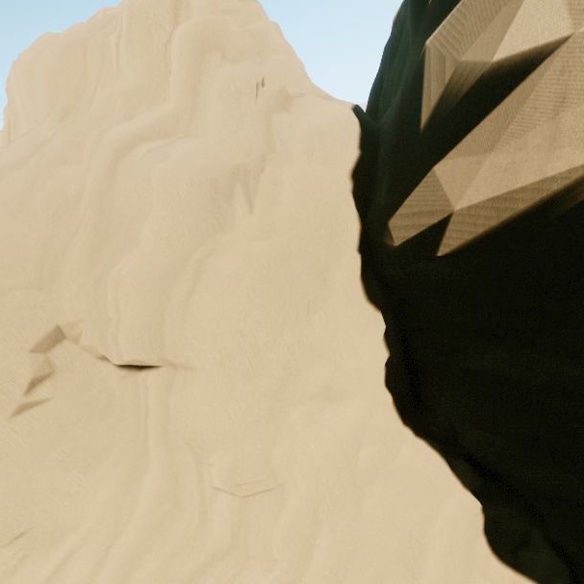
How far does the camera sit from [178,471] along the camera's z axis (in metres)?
6.41

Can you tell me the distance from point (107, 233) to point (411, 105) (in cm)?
602

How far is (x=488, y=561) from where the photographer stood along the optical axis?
7609mm

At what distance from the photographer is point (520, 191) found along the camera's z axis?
11.1 ft

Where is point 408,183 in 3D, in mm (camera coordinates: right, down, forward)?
(1846, -1724, 4878)

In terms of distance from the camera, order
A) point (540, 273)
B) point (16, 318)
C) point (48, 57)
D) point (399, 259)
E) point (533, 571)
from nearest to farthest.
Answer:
point (540, 273) → point (399, 259) → point (16, 318) → point (533, 571) → point (48, 57)

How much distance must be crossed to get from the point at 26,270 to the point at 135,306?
2638 mm

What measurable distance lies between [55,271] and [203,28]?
5.86 metres

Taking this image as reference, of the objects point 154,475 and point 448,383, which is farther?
point 448,383

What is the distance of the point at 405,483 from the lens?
761 centimetres

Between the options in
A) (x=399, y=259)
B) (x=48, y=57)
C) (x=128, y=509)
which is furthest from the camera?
(x=48, y=57)

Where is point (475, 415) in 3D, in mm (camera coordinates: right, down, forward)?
(4098, 2743, 6874)

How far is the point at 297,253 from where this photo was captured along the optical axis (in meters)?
6.08

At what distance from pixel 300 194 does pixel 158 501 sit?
7.19m

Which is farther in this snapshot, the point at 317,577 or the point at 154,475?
the point at 154,475

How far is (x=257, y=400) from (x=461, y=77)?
5642mm

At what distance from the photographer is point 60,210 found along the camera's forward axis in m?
6.23

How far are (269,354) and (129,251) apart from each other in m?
3.36

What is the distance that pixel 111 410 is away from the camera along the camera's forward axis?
7054 millimetres

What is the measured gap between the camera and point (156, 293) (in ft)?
18.5

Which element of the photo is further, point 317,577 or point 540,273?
point 317,577

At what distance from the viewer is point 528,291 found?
15.3 feet

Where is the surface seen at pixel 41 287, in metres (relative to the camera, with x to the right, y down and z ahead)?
(-5.10, -0.10, 6.27)
